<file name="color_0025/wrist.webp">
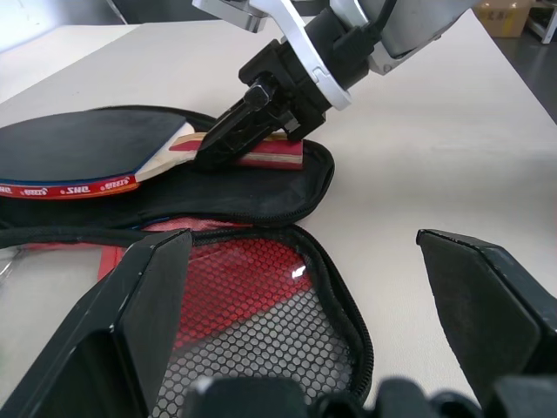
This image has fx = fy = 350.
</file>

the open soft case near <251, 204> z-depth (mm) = 209
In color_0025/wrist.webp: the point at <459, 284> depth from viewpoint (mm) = 81
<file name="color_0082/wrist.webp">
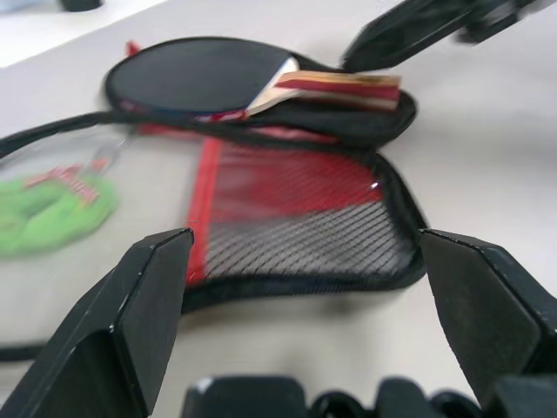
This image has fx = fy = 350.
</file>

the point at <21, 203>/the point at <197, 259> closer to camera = point at <197, 259>
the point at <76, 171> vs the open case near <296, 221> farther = point at <76, 171>
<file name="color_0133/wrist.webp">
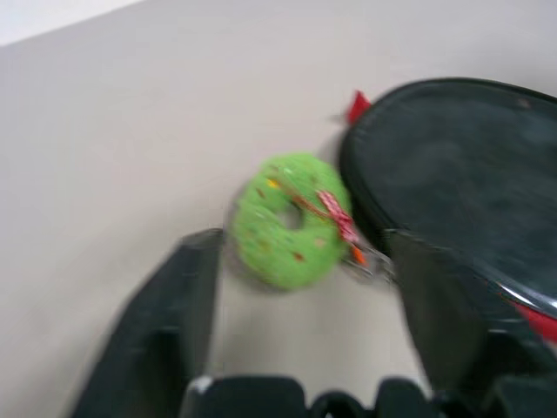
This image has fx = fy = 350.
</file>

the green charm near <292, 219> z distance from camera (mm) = 184
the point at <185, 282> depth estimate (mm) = 73
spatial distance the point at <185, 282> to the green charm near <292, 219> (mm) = 115
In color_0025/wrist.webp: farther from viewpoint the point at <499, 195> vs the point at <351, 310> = point at <499, 195>
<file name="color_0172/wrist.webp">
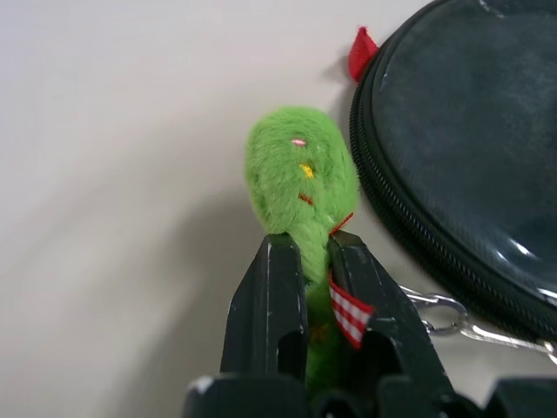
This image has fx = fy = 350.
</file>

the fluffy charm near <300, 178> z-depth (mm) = 92
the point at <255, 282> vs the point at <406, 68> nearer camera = point at <255, 282>
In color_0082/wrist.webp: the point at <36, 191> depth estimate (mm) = 208
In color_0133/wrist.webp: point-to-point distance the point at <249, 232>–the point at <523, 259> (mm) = 130
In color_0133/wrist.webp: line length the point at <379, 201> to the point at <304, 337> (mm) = 77
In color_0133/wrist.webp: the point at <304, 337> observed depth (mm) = 147
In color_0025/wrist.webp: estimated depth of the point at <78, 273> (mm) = 201
